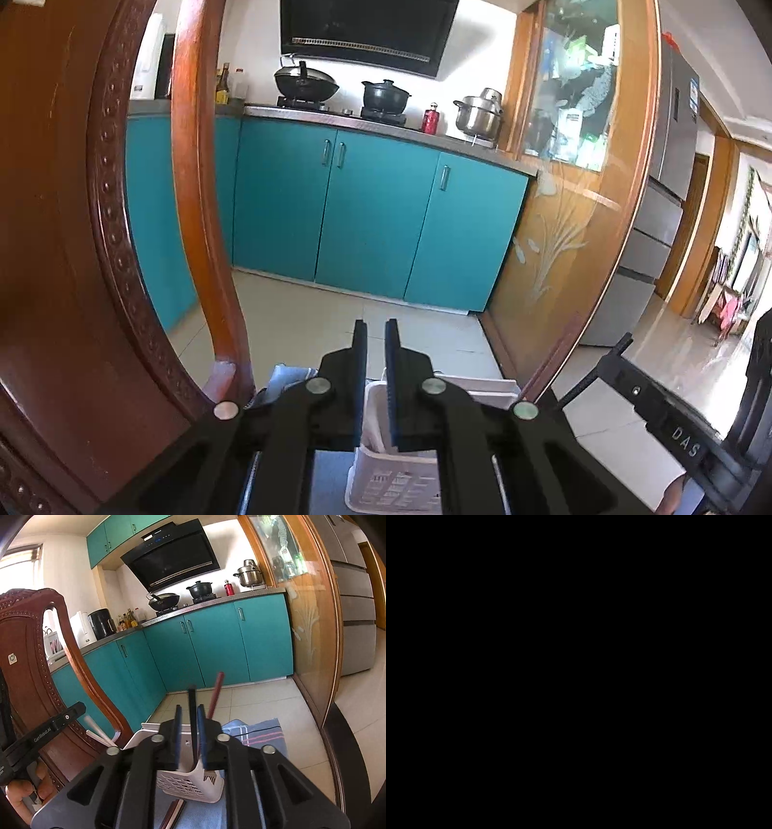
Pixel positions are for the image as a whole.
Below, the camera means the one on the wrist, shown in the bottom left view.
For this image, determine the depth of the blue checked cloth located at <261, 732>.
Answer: I'd say 309 millimeters.
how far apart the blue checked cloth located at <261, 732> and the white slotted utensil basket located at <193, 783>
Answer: I get 217 millimeters.
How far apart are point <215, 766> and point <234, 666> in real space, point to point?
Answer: The distance is about 1215 millimeters.
